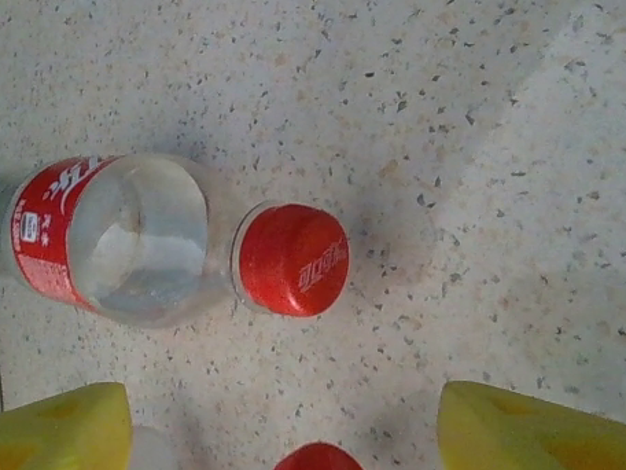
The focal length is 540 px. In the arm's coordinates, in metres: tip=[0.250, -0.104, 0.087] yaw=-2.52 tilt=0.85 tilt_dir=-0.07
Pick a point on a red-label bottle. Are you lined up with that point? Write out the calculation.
Red-label bottle: pixel (109, 239)
Going straight down, the gripper lands at: (464, 339)
Offset right in the picture ≈ -0.090 m
Offset up in the picture ≈ 0.029 m
Picture right, in the arm's axes = (cos(yaw), sin(yaw)) = (cos(-2.52), sin(-2.52)) = (-0.813, -0.582)
Picture up, in the arm's axes = (-sin(yaw), cos(yaw)) = (0.582, -0.813)
Move = offset right · picture right + offset up · picture up = -0.090 · (-0.813, -0.582) + 0.029 · (0.582, -0.813) = (0.090, 0.029) m
Goal = tip + move = (0.250, -0.104) + (0.090, 0.029) = (0.340, -0.075) m
Length of the move = √(0.090² + 0.029²) = 0.095 m
Lined up (within 0.02 m)? 0.095 ≥ 0.02, so no
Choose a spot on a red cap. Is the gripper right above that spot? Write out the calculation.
Red cap: pixel (290, 259)
Going straight down, the gripper lands at: (464, 339)
Offset right in the picture ≈ -0.027 m
Offset up in the picture ≈ 0.023 m
Picture right, in the arm's axes = (cos(yaw), sin(yaw)) = (cos(-2.52), sin(-2.52)) = (-0.813, -0.582)
Picture up, in the arm's axes = (-sin(yaw), cos(yaw)) = (0.582, -0.813)
Move = offset right · picture right + offset up · picture up = -0.027 · (-0.813, -0.582) + 0.023 · (0.582, -0.813) = (0.035, -0.003) m
Goal = tip + move = (0.250, -0.104) + (0.035, -0.003) = (0.285, -0.107) m
Length of the move = √(0.035² + (-0.003)²) = 0.035 m
Lined up (within 0.02 m)? 0.035 ≥ 0.02, so no
